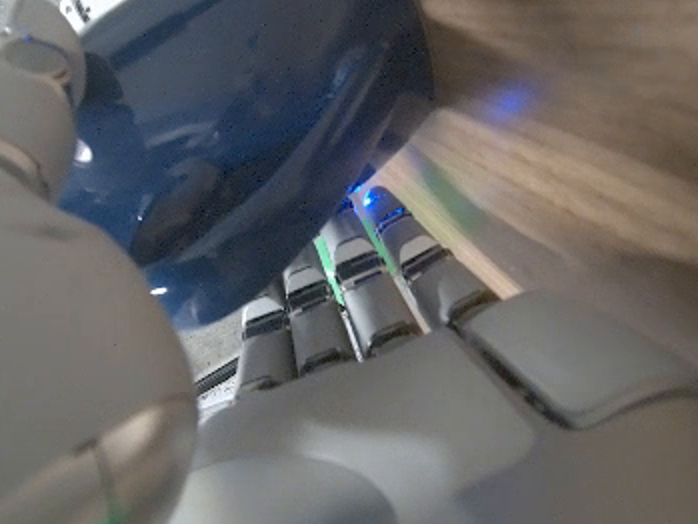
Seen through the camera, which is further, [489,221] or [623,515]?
[489,221]

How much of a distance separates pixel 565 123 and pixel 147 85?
0.281ft

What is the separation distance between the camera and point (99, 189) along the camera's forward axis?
9.2cm

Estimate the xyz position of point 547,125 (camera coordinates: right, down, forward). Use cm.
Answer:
(4.0, -2.6, 9.6)

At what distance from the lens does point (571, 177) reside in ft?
0.32

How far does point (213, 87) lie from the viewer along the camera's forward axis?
95 mm

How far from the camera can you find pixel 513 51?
0.09 meters

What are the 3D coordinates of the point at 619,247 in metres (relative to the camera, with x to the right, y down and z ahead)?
(0.054, -0.003, 0.095)

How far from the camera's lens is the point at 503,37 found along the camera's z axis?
3.71 inches

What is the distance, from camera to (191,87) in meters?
0.09

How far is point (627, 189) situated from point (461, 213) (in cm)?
9.9

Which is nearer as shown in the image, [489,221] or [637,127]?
[637,127]

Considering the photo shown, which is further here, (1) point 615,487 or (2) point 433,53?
(2) point 433,53

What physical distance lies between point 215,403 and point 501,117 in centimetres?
106.1

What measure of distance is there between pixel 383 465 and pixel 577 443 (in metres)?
0.02

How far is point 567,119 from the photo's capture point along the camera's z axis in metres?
0.09

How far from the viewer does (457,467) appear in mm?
59

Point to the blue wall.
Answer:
[263,109]
